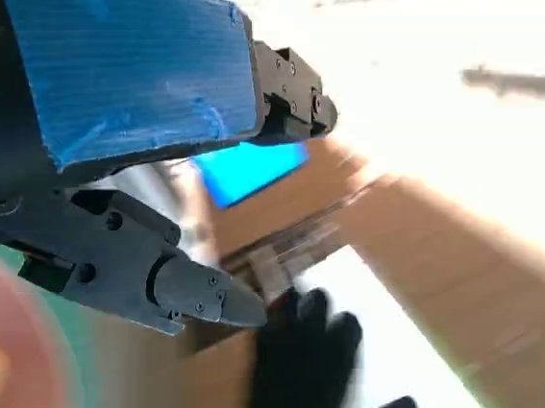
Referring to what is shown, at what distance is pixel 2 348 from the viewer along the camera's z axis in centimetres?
27.9

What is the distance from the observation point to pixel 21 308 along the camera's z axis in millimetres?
285

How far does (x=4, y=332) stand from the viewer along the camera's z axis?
0.281m

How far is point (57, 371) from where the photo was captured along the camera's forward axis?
11.17 inches
